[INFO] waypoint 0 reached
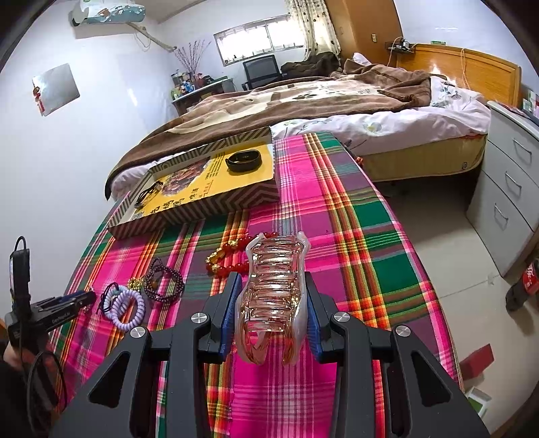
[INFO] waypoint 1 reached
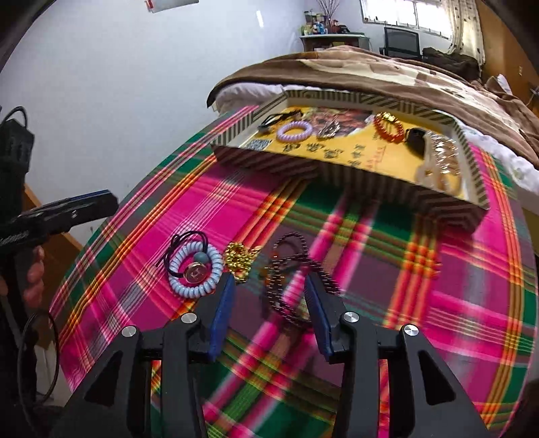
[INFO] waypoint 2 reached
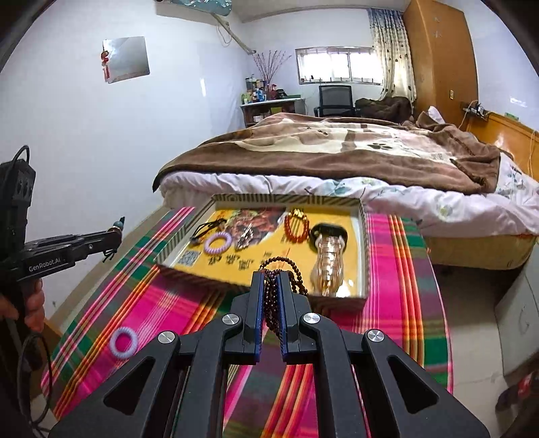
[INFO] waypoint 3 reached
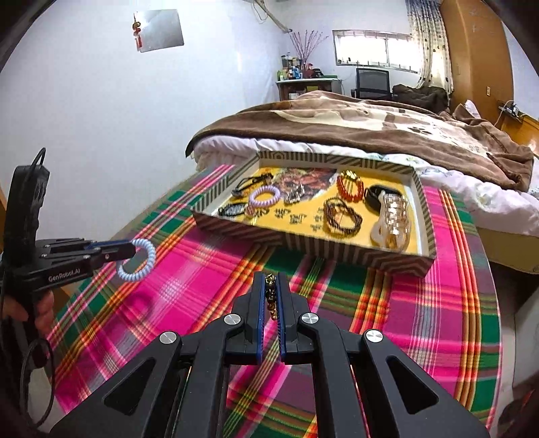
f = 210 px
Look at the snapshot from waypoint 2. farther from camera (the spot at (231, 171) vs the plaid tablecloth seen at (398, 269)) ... the spot at (231, 171)
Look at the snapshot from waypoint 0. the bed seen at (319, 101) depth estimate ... 83 cm
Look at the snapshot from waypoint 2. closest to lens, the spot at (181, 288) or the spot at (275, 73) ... the spot at (181, 288)
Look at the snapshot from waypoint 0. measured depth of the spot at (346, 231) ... 21 cm
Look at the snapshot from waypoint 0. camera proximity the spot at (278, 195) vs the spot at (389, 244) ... the spot at (389, 244)
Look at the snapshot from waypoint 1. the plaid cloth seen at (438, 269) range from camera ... 12 cm
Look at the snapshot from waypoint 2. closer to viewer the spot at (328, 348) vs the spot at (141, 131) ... the spot at (328, 348)
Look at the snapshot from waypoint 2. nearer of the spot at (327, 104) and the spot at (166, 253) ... the spot at (166, 253)
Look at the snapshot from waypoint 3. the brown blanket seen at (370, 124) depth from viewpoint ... 80 cm
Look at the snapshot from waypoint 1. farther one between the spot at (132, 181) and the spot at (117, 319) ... the spot at (132, 181)
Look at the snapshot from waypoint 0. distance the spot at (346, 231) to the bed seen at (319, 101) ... 88 cm
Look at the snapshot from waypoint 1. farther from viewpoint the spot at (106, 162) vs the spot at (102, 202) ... the spot at (106, 162)
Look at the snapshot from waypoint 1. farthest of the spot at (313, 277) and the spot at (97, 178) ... the spot at (97, 178)
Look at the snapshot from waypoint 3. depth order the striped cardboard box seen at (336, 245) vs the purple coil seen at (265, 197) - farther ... the purple coil
